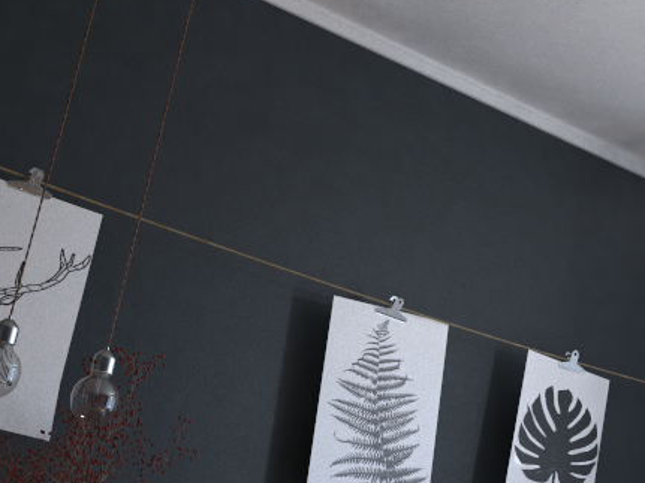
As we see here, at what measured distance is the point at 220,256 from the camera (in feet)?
13.5

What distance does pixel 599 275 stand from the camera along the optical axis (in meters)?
4.99

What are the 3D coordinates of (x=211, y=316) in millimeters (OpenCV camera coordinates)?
(-333, 225, 4062)

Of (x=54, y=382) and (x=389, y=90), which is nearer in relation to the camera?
(x=54, y=382)

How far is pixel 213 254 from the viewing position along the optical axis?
13.4 feet

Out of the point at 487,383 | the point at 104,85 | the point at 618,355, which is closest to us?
the point at 104,85

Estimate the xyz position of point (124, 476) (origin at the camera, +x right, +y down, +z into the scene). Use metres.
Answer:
(-0.56, 0.67, 3.85)

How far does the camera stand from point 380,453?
4.22m

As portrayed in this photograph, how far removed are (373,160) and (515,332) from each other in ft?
2.72

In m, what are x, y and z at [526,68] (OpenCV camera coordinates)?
(0.71, -0.60, 4.55)

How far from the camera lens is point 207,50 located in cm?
417

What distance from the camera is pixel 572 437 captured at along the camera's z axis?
4.66 m

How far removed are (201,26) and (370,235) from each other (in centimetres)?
89

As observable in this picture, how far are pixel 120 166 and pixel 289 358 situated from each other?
802 mm

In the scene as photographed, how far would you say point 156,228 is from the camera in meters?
4.00

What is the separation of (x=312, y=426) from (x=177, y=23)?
4.36 feet

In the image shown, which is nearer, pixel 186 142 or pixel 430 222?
pixel 186 142

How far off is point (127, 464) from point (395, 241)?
1196 millimetres

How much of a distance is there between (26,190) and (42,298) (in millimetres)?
298

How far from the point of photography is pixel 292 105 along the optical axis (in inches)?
170

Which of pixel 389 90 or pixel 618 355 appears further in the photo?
pixel 618 355

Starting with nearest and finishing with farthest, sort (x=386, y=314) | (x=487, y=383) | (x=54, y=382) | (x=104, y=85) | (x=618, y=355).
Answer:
(x=54, y=382) → (x=104, y=85) → (x=386, y=314) → (x=487, y=383) → (x=618, y=355)

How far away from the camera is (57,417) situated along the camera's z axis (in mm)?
3762
